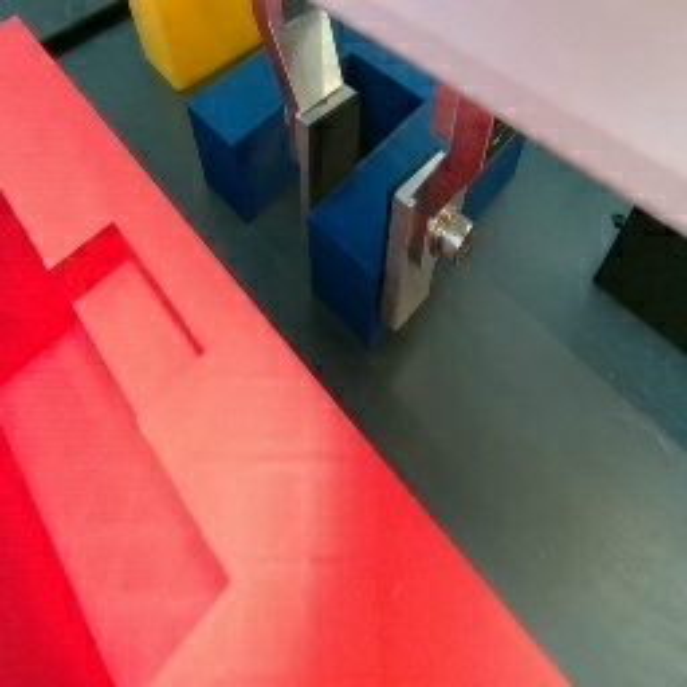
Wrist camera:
<question>Need to know the nearer one: the spot at pixel (366, 594) or the yellow bar at pixel (183, 33).</question>
<answer>The spot at pixel (366, 594).</answer>
<question>how far is it the yellow bar at pixel (183, 33) to the spot at pixel (207, 599)</question>
<answer>About 198 mm.</answer>
<question>Report the point-to-point distance between the spot at pixel (253, 355) and the spot at pixel (202, 299).</question>
<answer>About 17 mm.</answer>
<question>How far from the camera would you say the spot at pixel (202, 299) is?</question>
<answer>About 95 mm.</answer>
<question>Estimate, in the real 3D scene, the distance from the spot at pixel (366, 594) to the spot at pixel (237, 205).</question>
<answer>About 141 mm.</answer>
